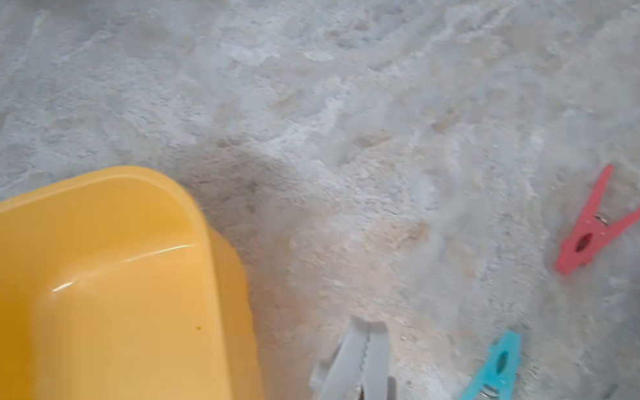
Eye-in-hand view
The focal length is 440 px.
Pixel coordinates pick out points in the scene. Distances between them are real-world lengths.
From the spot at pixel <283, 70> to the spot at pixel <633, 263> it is 228 mm.
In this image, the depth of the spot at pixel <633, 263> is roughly 201 mm.
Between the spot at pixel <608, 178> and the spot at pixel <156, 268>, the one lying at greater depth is the spot at pixel <156, 268>.
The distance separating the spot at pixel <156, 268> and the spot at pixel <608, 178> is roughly 254 mm.
